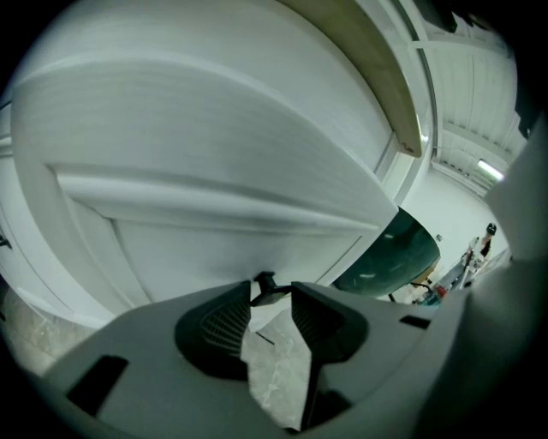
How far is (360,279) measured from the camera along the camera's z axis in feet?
2.44

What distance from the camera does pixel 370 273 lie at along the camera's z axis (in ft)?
2.23

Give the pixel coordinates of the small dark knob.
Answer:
[265, 280]

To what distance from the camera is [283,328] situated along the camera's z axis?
495 mm

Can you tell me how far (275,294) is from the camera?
0.10 metres

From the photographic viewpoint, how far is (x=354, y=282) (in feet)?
2.56

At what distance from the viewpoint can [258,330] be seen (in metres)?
0.45

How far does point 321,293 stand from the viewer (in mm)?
73
